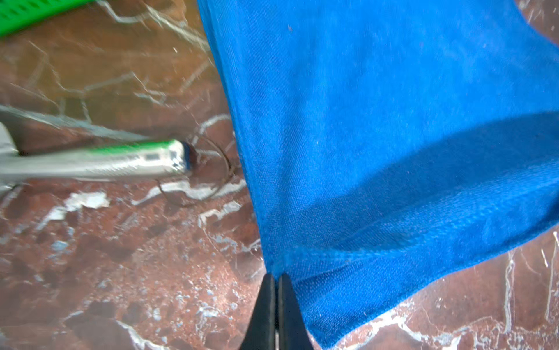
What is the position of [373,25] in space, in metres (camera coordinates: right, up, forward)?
(0.077, 0.112, 0.159)

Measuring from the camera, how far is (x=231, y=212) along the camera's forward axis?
0.163 m

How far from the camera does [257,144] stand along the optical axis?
0.150 m

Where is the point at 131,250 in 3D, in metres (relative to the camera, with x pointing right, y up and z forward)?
(-0.118, -0.057, 0.156)

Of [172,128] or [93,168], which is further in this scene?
[172,128]

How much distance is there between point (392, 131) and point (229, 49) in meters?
0.139

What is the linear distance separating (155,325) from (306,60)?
8.93 inches

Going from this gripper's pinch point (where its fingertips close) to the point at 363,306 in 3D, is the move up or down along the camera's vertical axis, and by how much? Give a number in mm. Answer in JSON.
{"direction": "down", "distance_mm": 47}

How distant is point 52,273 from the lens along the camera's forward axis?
0.498 feet

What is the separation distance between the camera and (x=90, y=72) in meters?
0.163

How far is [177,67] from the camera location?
16.8 cm

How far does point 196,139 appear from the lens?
0.165 m

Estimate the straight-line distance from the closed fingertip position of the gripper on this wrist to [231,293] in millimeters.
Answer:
85

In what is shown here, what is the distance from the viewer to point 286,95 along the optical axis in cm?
15.2

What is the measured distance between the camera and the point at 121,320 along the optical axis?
153 millimetres

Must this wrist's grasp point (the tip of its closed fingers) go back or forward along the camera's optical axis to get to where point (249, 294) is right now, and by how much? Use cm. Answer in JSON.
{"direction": "forward", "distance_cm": 6.6}

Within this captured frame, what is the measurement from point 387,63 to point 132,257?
25.0cm

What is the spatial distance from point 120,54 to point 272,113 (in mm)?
139

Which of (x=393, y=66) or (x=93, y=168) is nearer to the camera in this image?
(x=93, y=168)

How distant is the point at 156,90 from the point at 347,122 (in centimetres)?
15.9

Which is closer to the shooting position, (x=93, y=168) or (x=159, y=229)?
(x=93, y=168)

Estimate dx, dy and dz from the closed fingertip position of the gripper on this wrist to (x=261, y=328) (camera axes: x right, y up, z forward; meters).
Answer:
(-0.005, 0.005, -0.031)

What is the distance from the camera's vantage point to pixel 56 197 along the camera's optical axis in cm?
15.5

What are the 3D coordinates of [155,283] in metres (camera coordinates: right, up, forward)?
(-0.098, -0.081, 0.156)

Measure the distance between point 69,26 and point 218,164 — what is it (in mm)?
165
